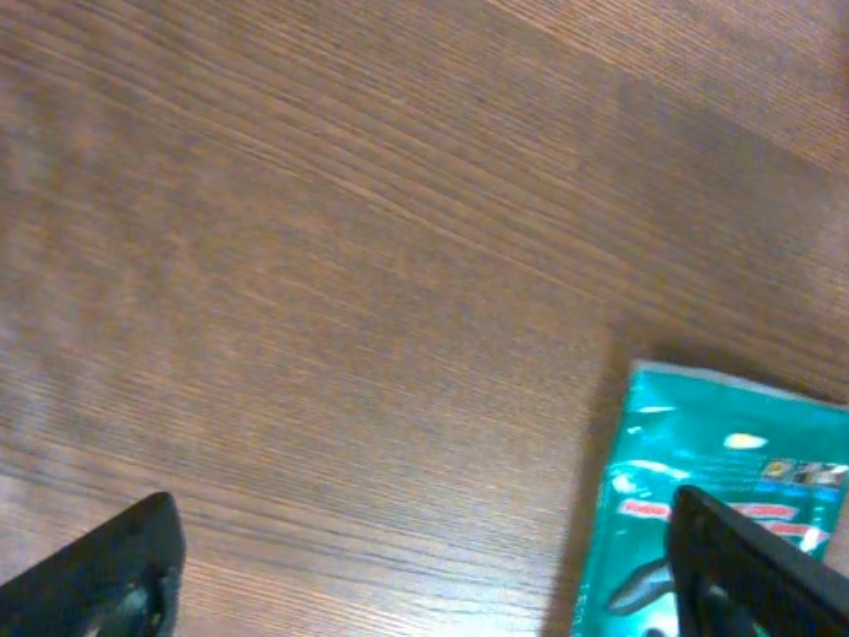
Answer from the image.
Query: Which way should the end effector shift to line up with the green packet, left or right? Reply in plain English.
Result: Should be right.
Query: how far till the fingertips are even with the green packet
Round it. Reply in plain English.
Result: The green packet: 16 cm.
